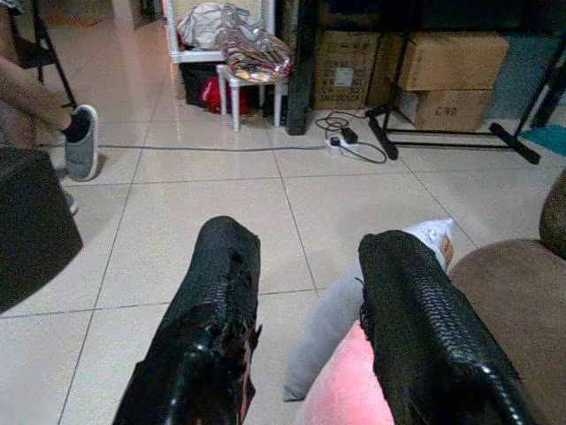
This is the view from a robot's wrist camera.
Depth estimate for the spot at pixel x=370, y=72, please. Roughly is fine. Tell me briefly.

That's 1769 mm.

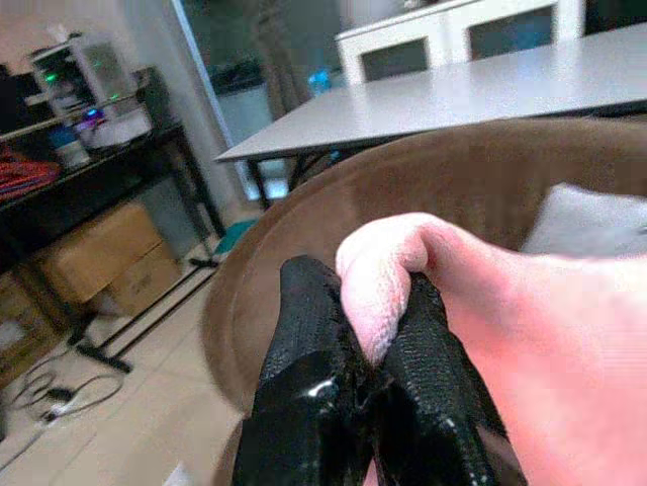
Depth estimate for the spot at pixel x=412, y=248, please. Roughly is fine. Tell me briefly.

That's 80 mm.

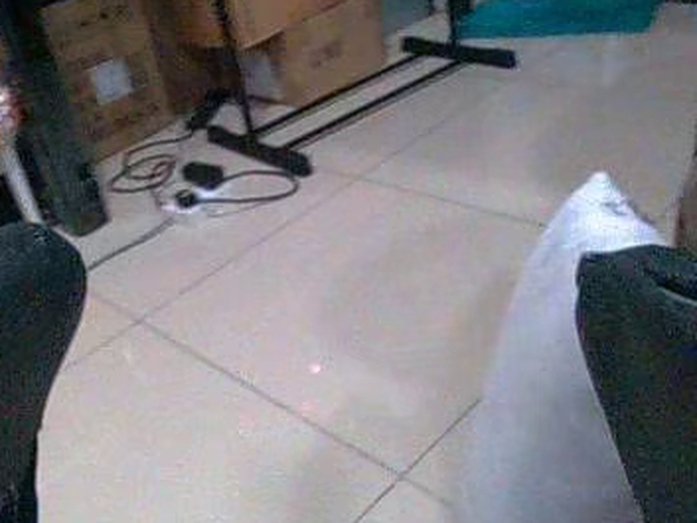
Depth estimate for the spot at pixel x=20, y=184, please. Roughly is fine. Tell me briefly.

That's 1467 mm.

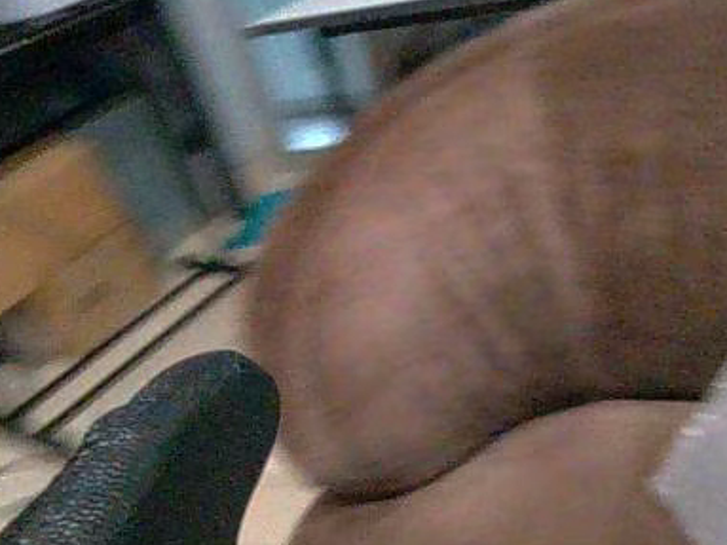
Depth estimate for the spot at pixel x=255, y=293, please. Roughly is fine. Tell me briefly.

That's 676 mm.

